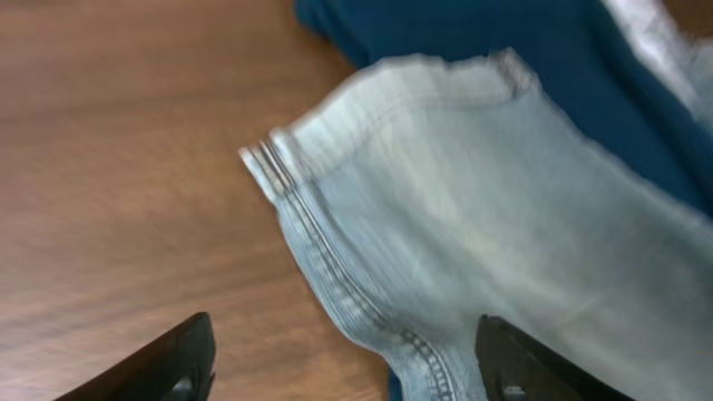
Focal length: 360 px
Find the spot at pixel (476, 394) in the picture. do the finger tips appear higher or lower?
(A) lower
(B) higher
(B)
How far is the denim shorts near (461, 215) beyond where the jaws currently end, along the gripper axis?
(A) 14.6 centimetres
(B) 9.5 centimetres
(B)
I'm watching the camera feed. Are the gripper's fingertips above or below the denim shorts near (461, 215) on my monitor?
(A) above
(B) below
(B)
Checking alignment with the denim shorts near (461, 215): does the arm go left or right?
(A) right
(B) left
(A)
